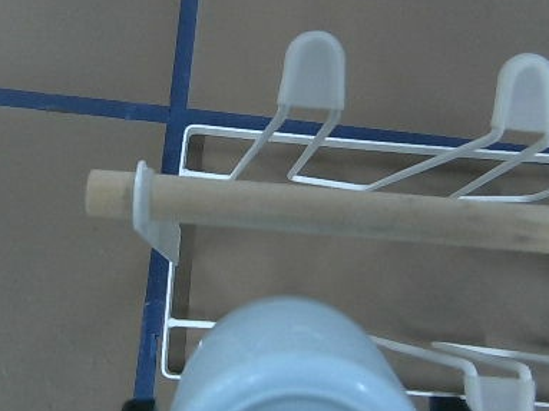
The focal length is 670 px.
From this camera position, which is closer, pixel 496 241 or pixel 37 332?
pixel 496 241

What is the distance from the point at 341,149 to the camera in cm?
36.3

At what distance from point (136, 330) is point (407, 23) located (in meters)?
0.22

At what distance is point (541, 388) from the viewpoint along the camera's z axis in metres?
0.35

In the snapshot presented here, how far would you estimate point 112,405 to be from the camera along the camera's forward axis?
0.34m

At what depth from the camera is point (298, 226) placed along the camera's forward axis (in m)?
0.19

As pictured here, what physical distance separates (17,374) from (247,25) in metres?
0.22

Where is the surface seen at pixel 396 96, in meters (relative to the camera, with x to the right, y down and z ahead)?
(0.067, -0.060, 0.369)

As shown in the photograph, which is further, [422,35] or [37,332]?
[422,35]

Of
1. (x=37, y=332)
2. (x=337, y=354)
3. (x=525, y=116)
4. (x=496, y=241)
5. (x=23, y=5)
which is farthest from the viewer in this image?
(x=23, y=5)

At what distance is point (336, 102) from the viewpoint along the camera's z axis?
0.675ft

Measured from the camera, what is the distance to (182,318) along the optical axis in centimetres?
34.4

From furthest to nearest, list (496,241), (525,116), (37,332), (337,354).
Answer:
(37,332)
(525,116)
(496,241)
(337,354)

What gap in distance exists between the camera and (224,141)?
35.9 centimetres

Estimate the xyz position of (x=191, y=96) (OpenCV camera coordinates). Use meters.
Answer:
(-0.045, -0.060, 0.361)

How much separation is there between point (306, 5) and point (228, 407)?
0.933 feet

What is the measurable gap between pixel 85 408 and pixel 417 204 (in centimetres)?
22.6

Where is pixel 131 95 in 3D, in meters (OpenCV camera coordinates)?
(-0.078, -0.060, 0.359)

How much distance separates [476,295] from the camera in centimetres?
35.6

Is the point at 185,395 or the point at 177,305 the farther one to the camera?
the point at 177,305

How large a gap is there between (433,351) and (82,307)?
0.600 feet

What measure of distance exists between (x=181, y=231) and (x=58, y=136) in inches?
3.32

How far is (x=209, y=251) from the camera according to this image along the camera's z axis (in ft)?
1.15
